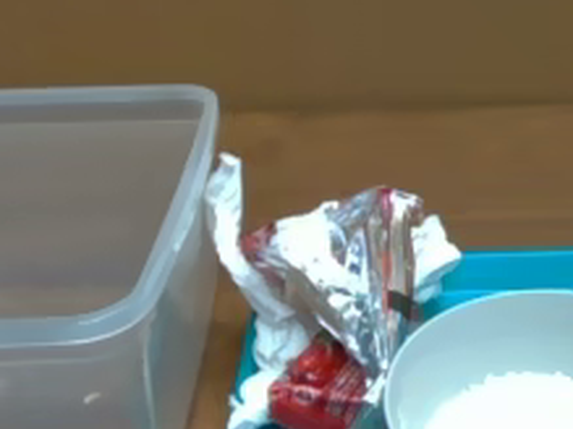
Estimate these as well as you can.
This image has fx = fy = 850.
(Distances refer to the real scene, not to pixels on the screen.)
Straight-line distance, pixel 417,393 to pixel 438,14: 14in.
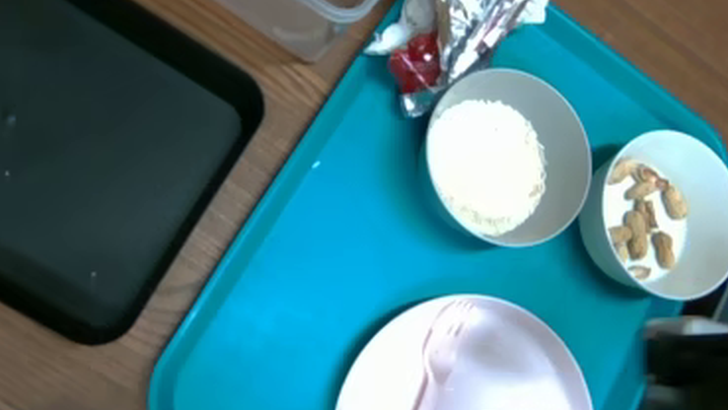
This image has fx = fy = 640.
Straight-line distance, pixel 472,217 to pixel 596,66: 7in.
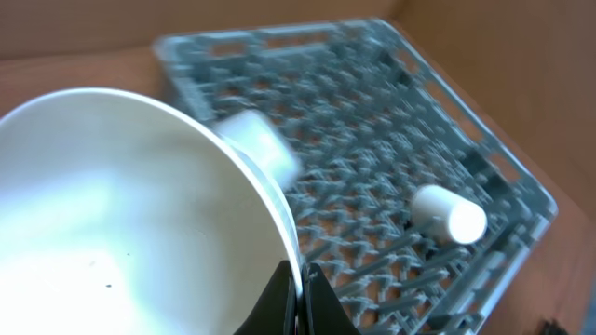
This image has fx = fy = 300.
Straight-line distance, pixel 349,203 to pixel 85,287: 15in.
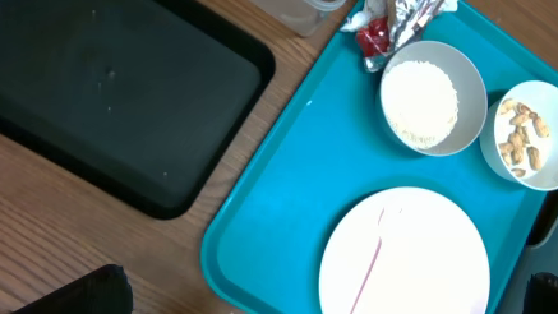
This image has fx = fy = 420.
Straight-line distance, pixel 397,183 to pixel 516,269: 7in.
